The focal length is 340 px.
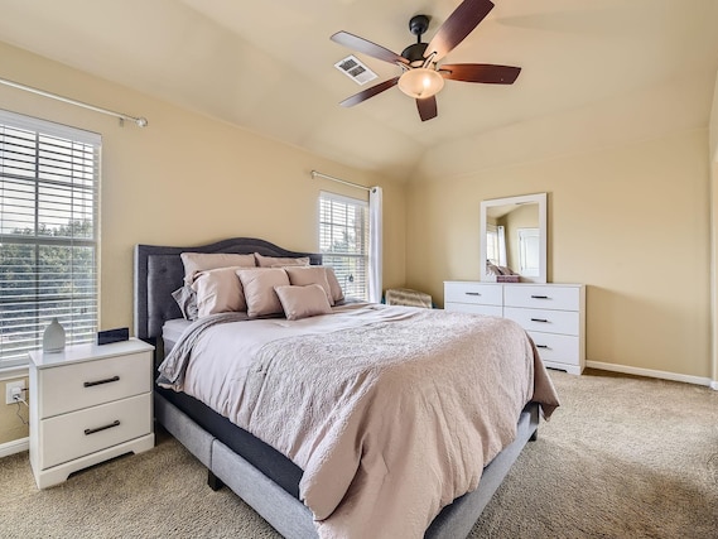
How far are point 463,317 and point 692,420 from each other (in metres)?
1.92

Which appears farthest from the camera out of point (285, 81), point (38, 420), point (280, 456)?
point (285, 81)

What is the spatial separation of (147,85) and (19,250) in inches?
56.6

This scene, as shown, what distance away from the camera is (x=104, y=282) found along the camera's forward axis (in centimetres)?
241

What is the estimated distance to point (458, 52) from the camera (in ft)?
8.48

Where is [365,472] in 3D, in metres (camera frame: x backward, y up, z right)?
(-1.01, -0.61, 0.02)

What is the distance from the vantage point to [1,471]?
189 centimetres

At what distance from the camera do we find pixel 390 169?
4.78 meters

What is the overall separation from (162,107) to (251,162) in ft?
2.72

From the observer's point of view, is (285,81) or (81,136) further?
(285,81)

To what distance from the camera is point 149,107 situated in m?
2.63

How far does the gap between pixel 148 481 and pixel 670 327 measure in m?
4.56

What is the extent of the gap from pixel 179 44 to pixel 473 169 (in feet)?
11.6

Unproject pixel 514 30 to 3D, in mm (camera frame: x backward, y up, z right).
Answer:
(-2344, 1663, 1084)

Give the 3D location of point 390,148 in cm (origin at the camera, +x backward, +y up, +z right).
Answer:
(-433, 156, 41)

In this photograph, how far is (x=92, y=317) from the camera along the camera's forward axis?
2.38 metres

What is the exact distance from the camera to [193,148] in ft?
9.43

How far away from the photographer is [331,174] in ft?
13.5

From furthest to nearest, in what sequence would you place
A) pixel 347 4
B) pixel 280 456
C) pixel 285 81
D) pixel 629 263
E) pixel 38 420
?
pixel 629 263, pixel 285 81, pixel 347 4, pixel 38 420, pixel 280 456

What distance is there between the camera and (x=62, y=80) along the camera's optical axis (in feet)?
7.36

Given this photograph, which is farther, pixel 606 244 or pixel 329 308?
pixel 606 244

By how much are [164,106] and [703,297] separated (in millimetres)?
5130

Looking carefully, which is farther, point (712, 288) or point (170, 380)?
point (712, 288)
